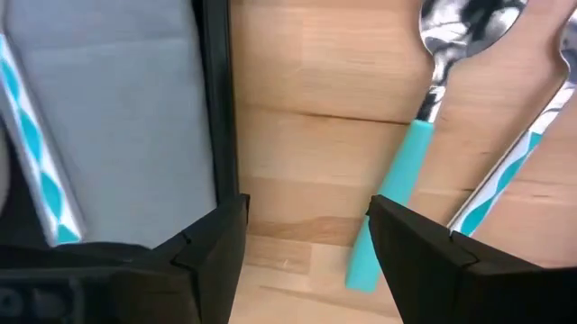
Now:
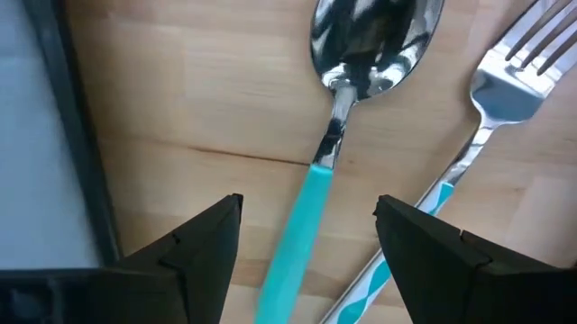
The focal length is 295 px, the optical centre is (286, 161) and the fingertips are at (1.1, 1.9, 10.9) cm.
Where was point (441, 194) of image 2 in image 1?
[531, 141]
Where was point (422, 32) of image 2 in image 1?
out of view
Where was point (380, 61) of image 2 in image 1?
[476, 26]
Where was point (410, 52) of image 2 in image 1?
[505, 16]
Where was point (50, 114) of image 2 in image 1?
[196, 89]
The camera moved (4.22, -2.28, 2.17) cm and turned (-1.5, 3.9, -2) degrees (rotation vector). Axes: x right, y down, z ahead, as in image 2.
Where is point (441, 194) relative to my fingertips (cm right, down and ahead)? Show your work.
Match in image 1: (531, 141)
Lens distortion: small
Corrected for the turn = (531, 141) rotated by (1.5, -3.9, 2) degrees = (500, 142)
Parallax in x = 500 - 441 = 59 px
Pixels from centre = 500 - 286 = 214 px
Depth = (focal length * move right - pixels from centre * move ahead) / parallax = (295 * 4.22 - 214 * 2.17) / 59 = (1244.9 - 464.38) / 59 = 780.52 / 59 = 13.2 cm
Right of the camera = (x - centre x) * depth / focal length = (441 - 286) * 13.2 / 295 = 6.9 cm
Down from the camera = (y - centre y) * depth / focal length = (194 - 161) * 13.2 / 295 = 1.5 cm
From the fingertips = (right, down, depth) - fingertips = (6.9, 1.5, 13.2) - (1.1, 1.9, 10.9) = (5.8, -0.4, 2.3) cm
Between the fingers? no
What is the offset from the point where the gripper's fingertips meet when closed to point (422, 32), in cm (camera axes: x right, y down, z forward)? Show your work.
Match in image 1: out of view, so can't triangulate
Depth ~ 9.4 cm
Right of the camera = (x - centre x) * depth / focal length = (422 - 286) * 9.4 / 295 = 4.3 cm
Down from the camera = (y - centre y) * depth / focal length = (32 - 161) * 9.4 / 295 = -4.1 cm
From the fingertips = (right, down, depth) - fingertips = (4.3, -4.1, 9.4) - (1.1, 1.9, 10.9) = (3.2, -6.0, -1.5) cm
Between the fingers? no
